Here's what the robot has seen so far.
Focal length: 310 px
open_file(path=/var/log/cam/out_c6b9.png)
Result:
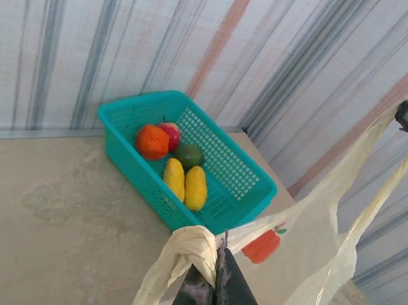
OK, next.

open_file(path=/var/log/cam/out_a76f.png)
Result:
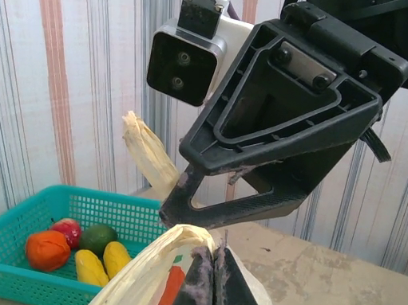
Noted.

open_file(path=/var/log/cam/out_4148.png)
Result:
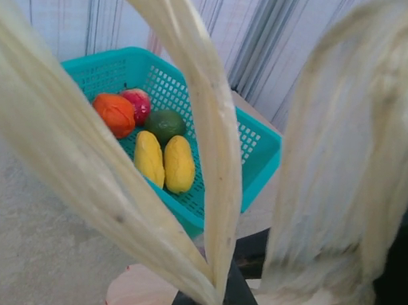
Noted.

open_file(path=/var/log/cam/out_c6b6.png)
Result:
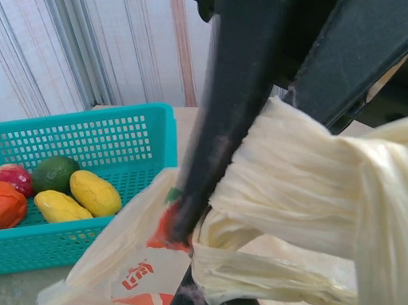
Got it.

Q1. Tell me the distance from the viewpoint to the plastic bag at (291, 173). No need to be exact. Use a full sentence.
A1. Seen from the camera, the plastic bag at (291, 173) lies at a depth of 65 mm.

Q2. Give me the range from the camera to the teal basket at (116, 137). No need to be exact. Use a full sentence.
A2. From where the picture was taken, the teal basket at (116, 137) is about 537 mm away.

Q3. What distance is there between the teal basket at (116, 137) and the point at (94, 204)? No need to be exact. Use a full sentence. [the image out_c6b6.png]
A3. The direct distance between the teal basket at (116, 137) and the point at (94, 204) works out to 143 mm.

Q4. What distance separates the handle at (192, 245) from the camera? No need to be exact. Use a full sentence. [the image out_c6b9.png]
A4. The distance between the camera and the handle at (192, 245) comes out to 94 mm.

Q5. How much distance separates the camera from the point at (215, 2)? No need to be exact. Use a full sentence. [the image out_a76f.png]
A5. Looking through the camera, the point at (215, 2) is about 191 mm away.

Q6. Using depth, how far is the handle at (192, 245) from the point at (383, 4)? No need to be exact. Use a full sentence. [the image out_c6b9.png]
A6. The handle at (192, 245) and the point at (383, 4) are 863 mm apart.

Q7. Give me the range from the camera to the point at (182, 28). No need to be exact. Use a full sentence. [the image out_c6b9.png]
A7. From the lens, the point at (182, 28) is about 642 mm away.

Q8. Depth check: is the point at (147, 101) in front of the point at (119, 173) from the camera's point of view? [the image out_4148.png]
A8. no

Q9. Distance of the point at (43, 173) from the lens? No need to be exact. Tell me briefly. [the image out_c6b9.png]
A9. The scene depth at the point at (43, 173) is 568 mm.

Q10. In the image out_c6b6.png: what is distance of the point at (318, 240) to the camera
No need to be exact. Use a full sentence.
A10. From where the picture was taken, the point at (318, 240) is about 67 mm away.

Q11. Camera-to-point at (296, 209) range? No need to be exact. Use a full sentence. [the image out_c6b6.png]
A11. Judging by eye, the point at (296, 209) is 67 mm from the camera.

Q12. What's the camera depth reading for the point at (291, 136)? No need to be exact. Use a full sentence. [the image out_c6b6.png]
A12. The camera sees the point at (291, 136) at a depth of 64 mm.

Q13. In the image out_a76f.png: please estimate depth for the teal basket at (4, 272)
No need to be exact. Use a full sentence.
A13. The teal basket at (4, 272) has a depth from the camera of 449 mm.

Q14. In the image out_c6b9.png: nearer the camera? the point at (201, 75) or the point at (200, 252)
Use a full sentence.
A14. Between the point at (201, 75) and the point at (200, 252), the one that comes first in depth is the point at (200, 252).

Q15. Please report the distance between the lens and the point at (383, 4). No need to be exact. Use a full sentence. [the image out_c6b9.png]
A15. The point at (383, 4) lies at roughly 734 mm from the camera.

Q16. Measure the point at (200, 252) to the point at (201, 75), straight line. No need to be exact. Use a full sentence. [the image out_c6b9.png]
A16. A straight line from the point at (200, 252) to the point at (201, 75) would be 722 mm long.

